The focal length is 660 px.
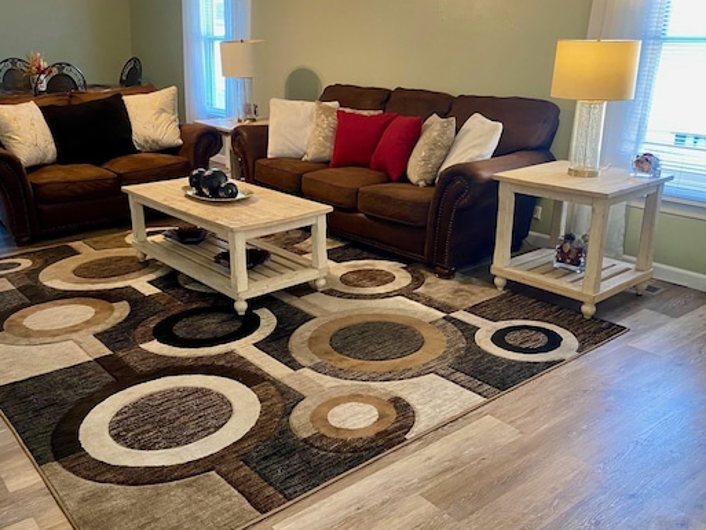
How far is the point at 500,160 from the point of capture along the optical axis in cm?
368

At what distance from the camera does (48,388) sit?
2481mm

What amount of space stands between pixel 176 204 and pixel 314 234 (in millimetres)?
722

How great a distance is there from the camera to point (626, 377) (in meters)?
2.69

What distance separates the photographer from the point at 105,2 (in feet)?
24.9

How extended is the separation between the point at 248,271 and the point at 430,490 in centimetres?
175

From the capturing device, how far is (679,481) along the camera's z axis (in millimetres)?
2076

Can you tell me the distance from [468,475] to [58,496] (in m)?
1.23

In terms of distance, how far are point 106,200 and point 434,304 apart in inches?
94.1

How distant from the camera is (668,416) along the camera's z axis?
2423mm

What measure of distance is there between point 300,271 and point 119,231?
67.1 inches

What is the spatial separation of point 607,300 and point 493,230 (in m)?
0.75

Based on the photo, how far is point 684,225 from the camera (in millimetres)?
3655

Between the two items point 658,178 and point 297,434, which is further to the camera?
point 658,178

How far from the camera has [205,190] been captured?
3423mm

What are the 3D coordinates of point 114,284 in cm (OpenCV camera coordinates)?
(-128, 10, 352)

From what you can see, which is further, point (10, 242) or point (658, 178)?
point (10, 242)

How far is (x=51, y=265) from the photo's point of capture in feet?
12.4

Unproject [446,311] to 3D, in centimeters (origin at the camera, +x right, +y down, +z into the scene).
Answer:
(46, 23, 329)

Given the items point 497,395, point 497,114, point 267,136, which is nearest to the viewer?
point 497,395

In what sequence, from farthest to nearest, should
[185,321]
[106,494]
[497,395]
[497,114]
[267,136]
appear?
1. [267,136]
2. [497,114]
3. [185,321]
4. [497,395]
5. [106,494]

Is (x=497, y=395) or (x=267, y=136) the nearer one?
(x=497, y=395)

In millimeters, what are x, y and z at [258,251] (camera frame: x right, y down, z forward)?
(-520, -75, 3615)
